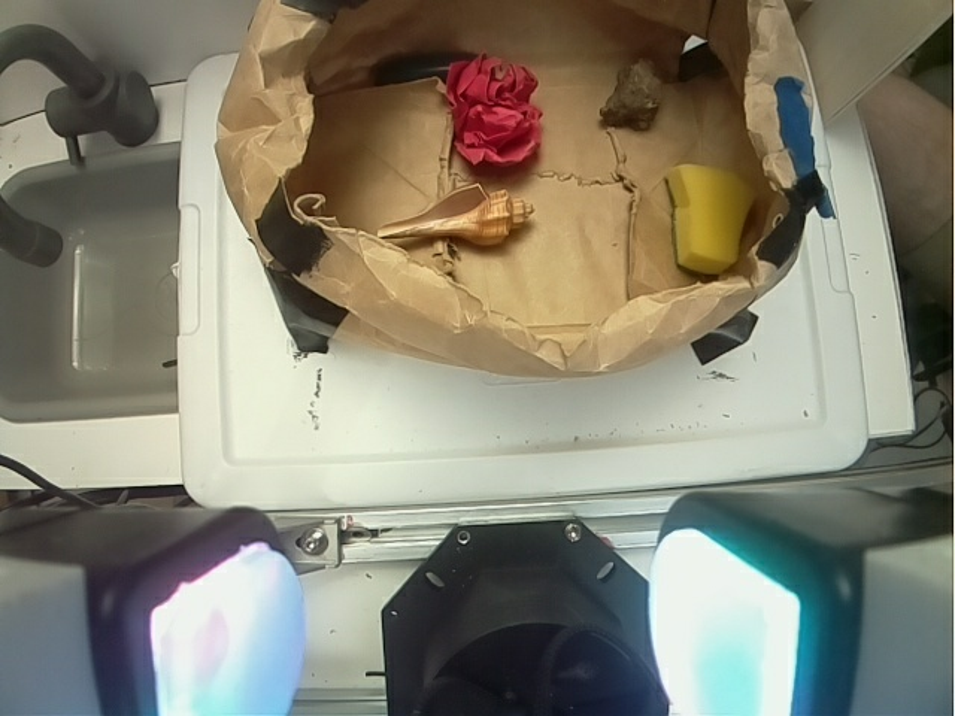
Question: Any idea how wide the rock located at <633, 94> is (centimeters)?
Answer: 2.7 centimeters

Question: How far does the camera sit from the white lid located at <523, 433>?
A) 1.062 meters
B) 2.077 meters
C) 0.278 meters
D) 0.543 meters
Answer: C

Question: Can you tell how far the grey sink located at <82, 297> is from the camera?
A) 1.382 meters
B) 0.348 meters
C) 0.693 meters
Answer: B

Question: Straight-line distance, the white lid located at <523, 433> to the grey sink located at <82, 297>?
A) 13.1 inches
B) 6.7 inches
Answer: A

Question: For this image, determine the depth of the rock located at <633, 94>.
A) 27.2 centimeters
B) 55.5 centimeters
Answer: A

